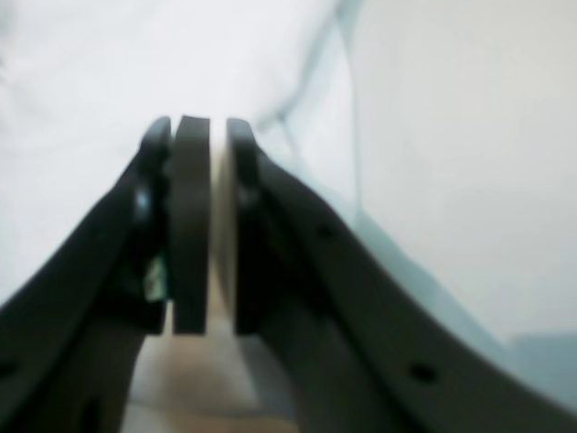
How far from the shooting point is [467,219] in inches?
5.64

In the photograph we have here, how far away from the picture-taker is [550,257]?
136 millimetres

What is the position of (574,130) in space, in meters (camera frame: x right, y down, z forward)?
(0.068, -0.021, 0.133)

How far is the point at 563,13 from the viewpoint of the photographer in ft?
0.433

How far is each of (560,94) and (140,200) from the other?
107 millimetres

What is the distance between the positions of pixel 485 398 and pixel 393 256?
0.093 m

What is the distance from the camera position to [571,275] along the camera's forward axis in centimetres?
13.5

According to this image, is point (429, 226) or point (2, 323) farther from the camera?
point (429, 226)

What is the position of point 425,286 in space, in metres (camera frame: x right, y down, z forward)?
(0.037, 0.019, 0.148)

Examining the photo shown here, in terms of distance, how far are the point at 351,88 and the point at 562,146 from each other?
5.5 centimetres

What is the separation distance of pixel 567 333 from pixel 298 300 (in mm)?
86

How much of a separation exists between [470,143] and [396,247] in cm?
3.5

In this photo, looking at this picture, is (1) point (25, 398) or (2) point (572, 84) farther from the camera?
(2) point (572, 84)

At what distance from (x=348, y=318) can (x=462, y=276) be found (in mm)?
86

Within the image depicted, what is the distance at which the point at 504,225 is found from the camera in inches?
5.50

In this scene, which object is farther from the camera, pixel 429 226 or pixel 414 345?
pixel 429 226

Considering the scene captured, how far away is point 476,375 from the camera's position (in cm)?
6.2

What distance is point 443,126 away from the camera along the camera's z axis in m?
0.144

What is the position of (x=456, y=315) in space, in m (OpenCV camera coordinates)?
(0.044, 0.026, 0.145)

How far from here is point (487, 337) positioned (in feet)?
0.464

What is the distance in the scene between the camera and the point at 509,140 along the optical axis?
0.138 m
